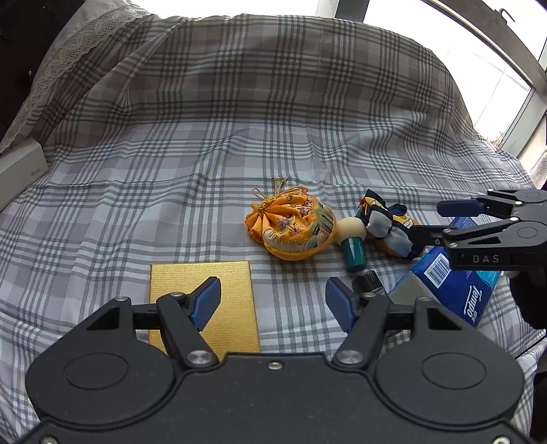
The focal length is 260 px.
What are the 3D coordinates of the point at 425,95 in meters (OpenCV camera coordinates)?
(0.322, -0.275, 0.432)

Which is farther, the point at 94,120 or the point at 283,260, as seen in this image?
the point at 94,120

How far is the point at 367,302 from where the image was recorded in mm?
94

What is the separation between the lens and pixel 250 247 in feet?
0.88

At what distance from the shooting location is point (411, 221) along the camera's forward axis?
276 mm

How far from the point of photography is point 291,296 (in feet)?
0.79

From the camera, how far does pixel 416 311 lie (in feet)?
0.27

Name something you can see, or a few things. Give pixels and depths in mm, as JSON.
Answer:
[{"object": "bed", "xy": [239, 137], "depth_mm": 388}, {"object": "box", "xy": [234, 302], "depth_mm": 193}]

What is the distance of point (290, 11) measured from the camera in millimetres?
398

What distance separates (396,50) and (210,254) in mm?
503

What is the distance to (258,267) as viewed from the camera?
0.25 meters

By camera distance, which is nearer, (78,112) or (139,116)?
(78,112)

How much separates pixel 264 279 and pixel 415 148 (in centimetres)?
44.0

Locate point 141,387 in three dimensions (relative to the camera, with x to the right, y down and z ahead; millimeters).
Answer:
(-32, 39, 45)

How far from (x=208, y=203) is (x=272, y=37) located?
0.30 m

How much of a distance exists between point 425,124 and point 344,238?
39.1 centimetres

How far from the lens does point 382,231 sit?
261 millimetres

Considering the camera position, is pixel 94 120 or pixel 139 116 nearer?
pixel 94 120
